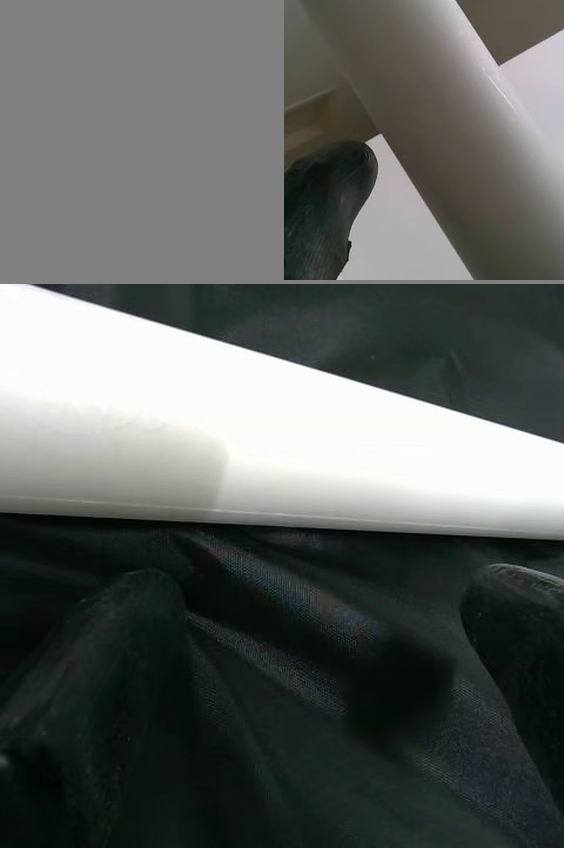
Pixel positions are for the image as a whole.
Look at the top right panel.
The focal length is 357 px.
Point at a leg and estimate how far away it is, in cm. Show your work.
Location: (456, 127)
Endpoints: (394, 153), (503, 84)
Size in pixels = sqrt((503 - 394)^2 + (153 - 84)^2) = 129 px
Real size ≈ 3.0 cm
Distance from the camera = focal length * real size / size in pixels = 357 * 3.0 / 129 = 8.3 cm
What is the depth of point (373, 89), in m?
0.083
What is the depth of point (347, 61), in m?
0.087
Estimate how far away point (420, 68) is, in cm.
7.8
